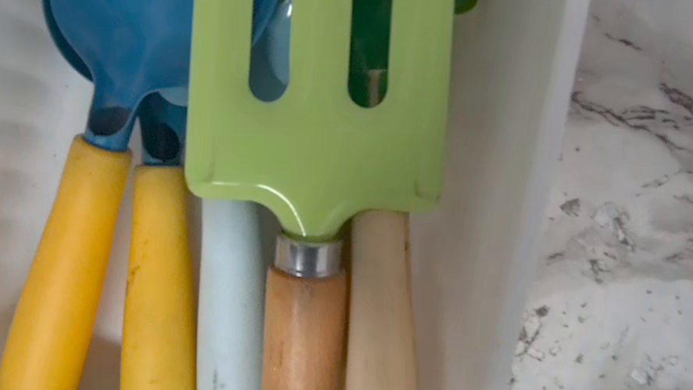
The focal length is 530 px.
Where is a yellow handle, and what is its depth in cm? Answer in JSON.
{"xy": [49, 336], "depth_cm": 14.5}
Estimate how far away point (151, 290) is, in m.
0.15
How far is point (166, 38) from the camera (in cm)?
14.5
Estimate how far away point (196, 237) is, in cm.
15.5
